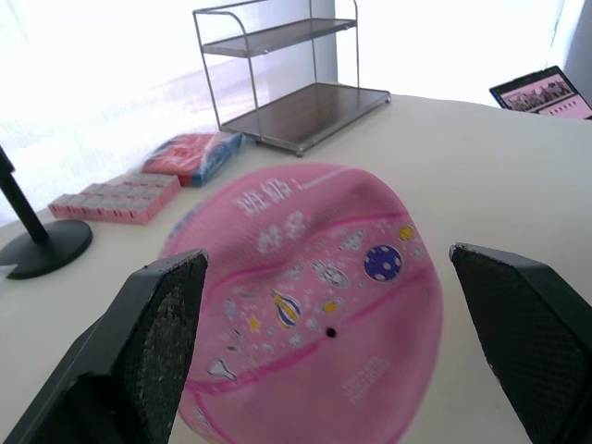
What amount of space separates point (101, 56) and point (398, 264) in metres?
0.637

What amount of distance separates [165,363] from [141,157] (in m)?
0.720

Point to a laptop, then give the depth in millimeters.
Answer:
[546,92], 920 millimeters

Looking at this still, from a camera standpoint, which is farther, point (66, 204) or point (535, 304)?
point (66, 204)

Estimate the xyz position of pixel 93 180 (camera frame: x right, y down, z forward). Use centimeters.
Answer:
(-36.8, -7.4, 65.9)

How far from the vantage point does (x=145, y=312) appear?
0.065m

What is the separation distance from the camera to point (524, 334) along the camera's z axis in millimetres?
72

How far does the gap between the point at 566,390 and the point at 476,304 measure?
31mm

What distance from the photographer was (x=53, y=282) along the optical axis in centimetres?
39.7

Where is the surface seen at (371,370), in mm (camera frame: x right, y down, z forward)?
(39, 76, 186)

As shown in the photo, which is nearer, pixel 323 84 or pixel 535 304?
pixel 535 304

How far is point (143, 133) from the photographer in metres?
0.708

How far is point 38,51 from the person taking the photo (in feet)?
1.791

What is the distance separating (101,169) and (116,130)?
0.076 metres

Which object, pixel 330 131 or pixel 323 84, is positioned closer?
pixel 330 131

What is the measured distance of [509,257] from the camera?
0.083 meters

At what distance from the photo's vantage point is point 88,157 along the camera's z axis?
0.643 meters

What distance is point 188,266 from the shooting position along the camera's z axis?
88 millimetres
